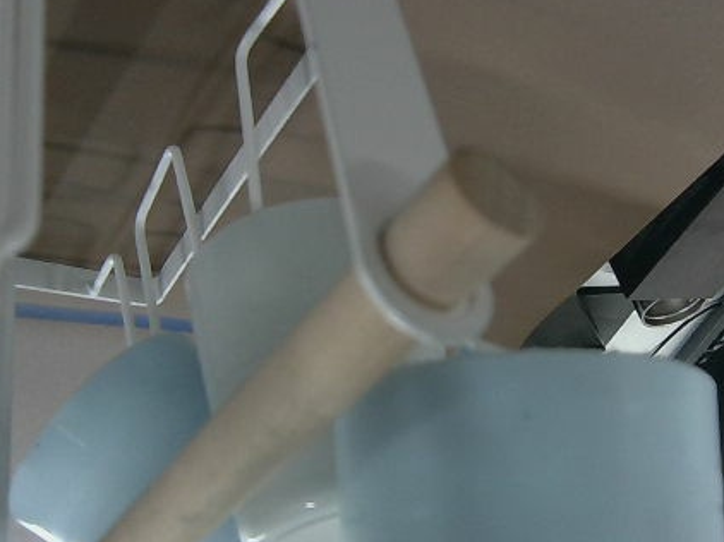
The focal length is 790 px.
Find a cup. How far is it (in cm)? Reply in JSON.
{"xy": [530, 496], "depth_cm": 10.9}
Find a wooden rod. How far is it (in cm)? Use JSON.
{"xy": [470, 220], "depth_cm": 8.6}
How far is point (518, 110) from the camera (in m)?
0.326
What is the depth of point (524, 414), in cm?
11.1
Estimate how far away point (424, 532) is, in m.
0.112
